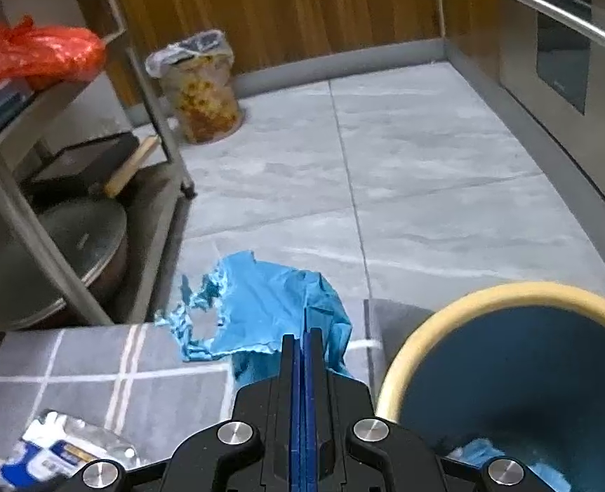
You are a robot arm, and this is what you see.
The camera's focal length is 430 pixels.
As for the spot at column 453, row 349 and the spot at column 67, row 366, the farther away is the spot at column 67, row 366.
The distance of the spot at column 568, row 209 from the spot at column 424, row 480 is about 889 millimeters.
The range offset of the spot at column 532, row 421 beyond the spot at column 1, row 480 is 101 millimeters.
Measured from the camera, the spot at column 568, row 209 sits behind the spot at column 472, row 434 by 294 millimeters.
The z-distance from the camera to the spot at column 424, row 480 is 64 millimeters.
